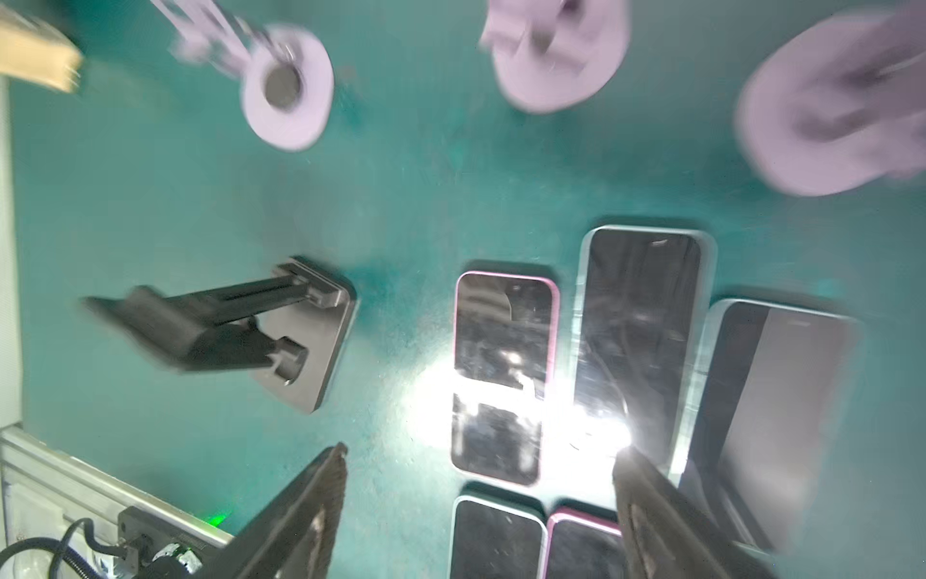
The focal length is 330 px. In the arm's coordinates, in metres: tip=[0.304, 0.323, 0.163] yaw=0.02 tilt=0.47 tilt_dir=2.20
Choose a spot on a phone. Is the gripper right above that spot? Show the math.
Phone: at (506, 318)
Where the gripper would land: (532, 336)
Gap right in the picture ≈ -0.019 m
Gap up in the picture ≈ 0.011 m
Picture right, in the arm's axes = (cos(yaw), sin(yaw)) = (cos(0.02), sin(0.02)) = (1.000, 0.020)
Picture up, in the arm's axes = (-sin(yaw), cos(yaw)) = (-0.020, 1.000)
Move = gap right × picture right + gap up × picture up = -0.019 × (1.000, 0.020) + 0.011 × (-0.020, 1.000) = (-0.019, 0.011) m
Target = tip + move = (0.304, 0.323) + (-0.019, 0.011) = (0.285, 0.334) m
Distance to move = √((-0.019)² + 0.011²) = 0.022 m
Lined up (within 0.02 m)? 0.022 ≥ 0.02, so no
